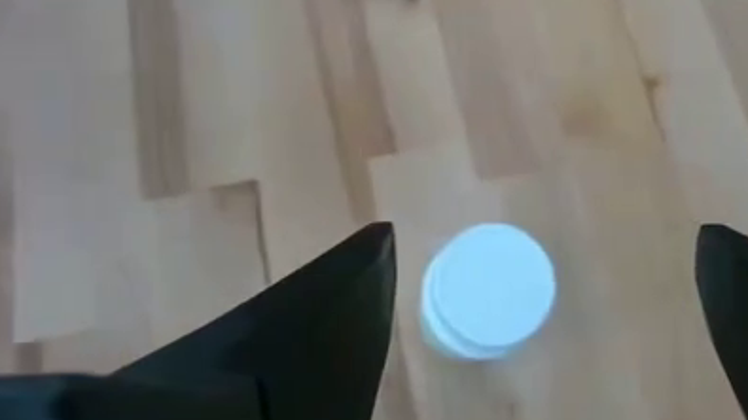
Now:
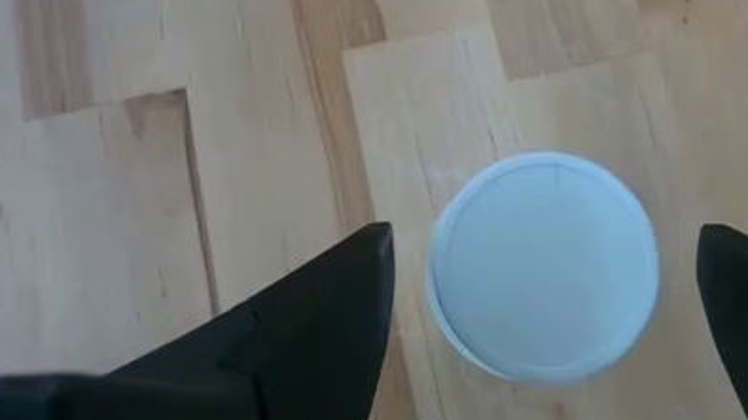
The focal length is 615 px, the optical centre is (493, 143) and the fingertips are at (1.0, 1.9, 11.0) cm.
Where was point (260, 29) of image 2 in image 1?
[310, 140]
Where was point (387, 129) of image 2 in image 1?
[396, 212]
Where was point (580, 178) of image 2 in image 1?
[522, 243]
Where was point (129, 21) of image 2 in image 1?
[217, 132]
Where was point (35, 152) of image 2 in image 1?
[149, 223]
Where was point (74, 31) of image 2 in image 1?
[178, 138]
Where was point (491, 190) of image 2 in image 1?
[466, 247]
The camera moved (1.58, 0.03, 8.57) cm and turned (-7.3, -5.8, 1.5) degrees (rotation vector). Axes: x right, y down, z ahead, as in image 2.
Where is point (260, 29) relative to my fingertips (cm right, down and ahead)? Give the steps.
In image 1: (310, 140)
Lens distortion: small
With the camera's turn undone = (310, 140) rotated by (7.3, 5.8, -1.5) degrees = (374, 66)
Parallax in x = 374 - 260 = 114 px
Pixels from centre = 374 - 493 = -119 px
Depth = (focal length × move right - pixels from centre × move ahead) / parallax = (615 × 1.58 - (-119) × 8.57) / 114 = (971.7 - (-1019.83)) / 114 = 1991.53 / 114 = 17.5 cm
Right of the camera = (x - centre x) × depth / focal length = (260 - 493) × 17.5 / 615 = -6.6 cm
Down from the camera = (y - centre y) × depth / focal length = (29 - 143) × 17.5 / 615 = -3.2 cm
From the fingertips = (right, down, depth) - fingertips = (-6.6, -3.2, 17.5) - (1.0, 1.9, 11.0) = (-7.6, -5.1, 6.5) cm
Between the fingers? no
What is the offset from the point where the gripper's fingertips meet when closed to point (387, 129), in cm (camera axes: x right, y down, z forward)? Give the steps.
In image 1: (396, 212)
Lens distortion: small
With the camera's turn undone = (396, 212) rotated by (7.3, 5.8, -1.5) degrees = (460, 135)
Parallax in x = 460 - 387 = 73 px
Pixels from centre = 460 - 493 = -33 px
Depth = (focal length × move right - pixels from centre × move ahead) / parallax = (615 × 1.58 - (-33) × 8.57) / 73 = (971.7 - (-282.81)) / 73 = 1254.51 / 73 = 17.2 cm
Right of the camera = (x - centre x) × depth / focal length = (387 - 493) × 17.2 / 615 = -3.0 cm
Down from the camera = (y - centre y) × depth / focal length = (129 - 143) × 17.2 / 615 = -0.4 cm
From the fingertips = (right, down, depth) - fingertips = (-3.0, -0.4, 17.2) - (1.0, 1.9, 11.0) = (-4.0, -2.3, 6.2) cm
Between the fingers? no
